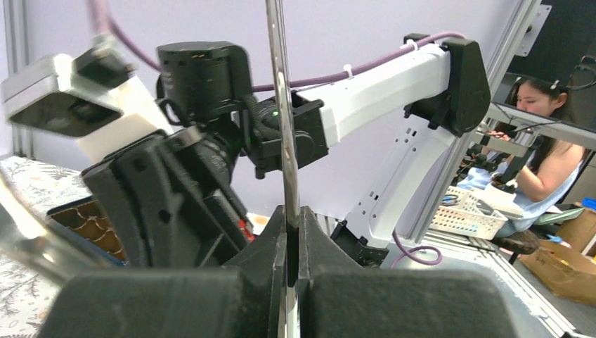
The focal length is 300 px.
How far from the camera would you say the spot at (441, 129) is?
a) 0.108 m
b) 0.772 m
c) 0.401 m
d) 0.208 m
c
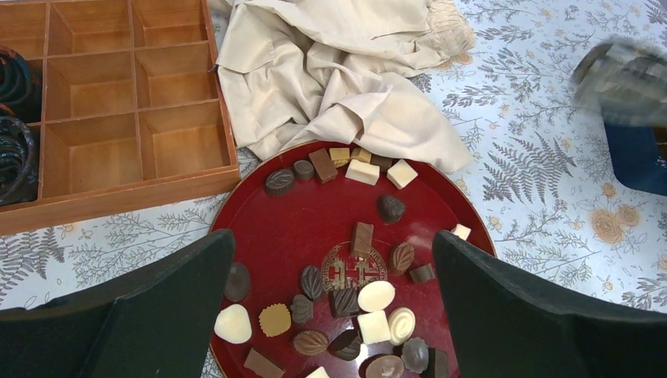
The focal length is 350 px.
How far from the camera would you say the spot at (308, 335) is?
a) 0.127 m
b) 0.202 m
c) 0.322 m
c
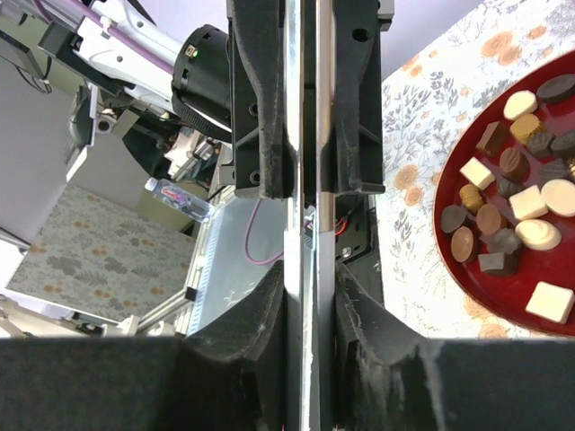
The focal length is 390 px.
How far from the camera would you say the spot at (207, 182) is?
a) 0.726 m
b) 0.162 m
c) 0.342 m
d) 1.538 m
d
